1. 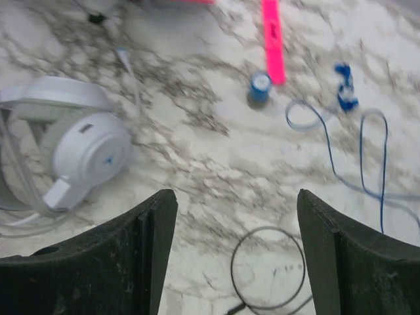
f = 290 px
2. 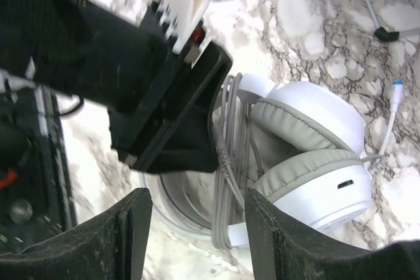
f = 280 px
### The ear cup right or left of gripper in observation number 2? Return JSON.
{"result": "right"}

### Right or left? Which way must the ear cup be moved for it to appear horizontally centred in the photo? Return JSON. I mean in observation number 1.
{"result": "right"}

